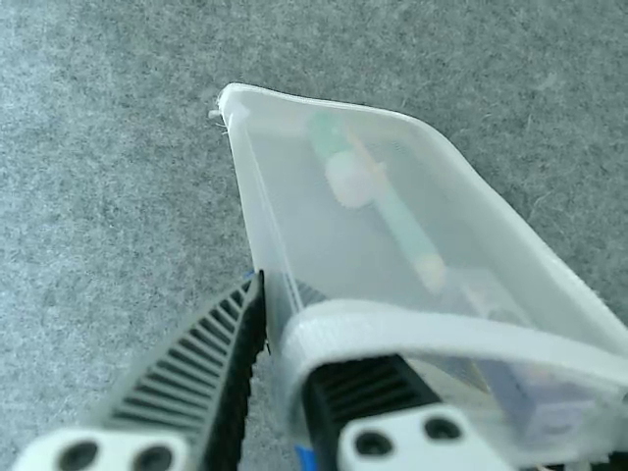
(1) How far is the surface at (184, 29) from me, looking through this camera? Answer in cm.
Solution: 26.2 centimeters.
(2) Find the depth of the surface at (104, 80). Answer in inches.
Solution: 10.0 inches.
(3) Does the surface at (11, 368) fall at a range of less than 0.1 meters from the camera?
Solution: Nope.
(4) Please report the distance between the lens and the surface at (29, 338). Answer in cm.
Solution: 24.1 centimeters.
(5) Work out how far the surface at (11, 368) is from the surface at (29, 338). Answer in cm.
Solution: 1.9 centimeters.
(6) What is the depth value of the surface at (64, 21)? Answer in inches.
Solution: 10.1 inches.
